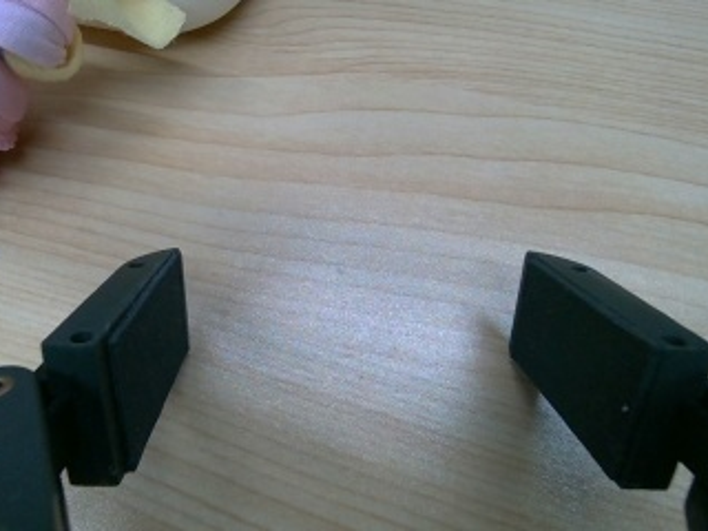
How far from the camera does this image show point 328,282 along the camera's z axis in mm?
110

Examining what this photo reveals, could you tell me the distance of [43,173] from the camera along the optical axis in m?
0.118

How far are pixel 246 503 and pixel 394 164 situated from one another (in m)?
0.087

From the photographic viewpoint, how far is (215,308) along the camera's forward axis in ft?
0.343

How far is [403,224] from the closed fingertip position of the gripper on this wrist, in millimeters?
22

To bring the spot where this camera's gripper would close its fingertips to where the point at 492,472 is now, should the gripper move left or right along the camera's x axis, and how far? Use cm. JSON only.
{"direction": "right", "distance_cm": 2.7}

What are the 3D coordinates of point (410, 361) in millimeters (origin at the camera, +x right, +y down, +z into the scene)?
(12, 20, 102)

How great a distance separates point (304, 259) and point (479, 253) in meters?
0.041

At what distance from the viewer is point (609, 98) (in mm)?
147

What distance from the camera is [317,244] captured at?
0.114 m

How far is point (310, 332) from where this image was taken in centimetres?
10.4

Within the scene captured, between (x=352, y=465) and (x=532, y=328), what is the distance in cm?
4.2

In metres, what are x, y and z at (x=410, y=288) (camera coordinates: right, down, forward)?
(0.012, 0.005, 0.111)

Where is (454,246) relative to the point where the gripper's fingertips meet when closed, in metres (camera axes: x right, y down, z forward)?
(0.025, -0.011, 0.004)

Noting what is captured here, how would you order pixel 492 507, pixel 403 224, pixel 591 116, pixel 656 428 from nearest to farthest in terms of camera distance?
1. pixel 656 428
2. pixel 492 507
3. pixel 403 224
4. pixel 591 116

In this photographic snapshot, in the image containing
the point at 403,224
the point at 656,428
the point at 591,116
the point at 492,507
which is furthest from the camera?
the point at 591,116

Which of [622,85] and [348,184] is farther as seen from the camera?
[622,85]

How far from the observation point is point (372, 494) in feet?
0.294

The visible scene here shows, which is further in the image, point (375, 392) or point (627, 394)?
point (375, 392)

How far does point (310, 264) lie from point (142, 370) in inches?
1.99

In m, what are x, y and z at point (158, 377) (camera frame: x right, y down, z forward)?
(-0.032, 0.018, 0.076)

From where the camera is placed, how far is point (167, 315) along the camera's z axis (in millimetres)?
79

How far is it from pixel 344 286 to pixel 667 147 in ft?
0.328

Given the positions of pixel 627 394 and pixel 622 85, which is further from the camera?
pixel 622 85

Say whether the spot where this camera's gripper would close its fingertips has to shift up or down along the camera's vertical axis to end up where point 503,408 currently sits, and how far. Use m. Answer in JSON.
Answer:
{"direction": "down", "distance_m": 0.022}

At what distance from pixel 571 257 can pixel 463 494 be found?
61 millimetres

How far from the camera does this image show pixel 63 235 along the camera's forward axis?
11.0 cm
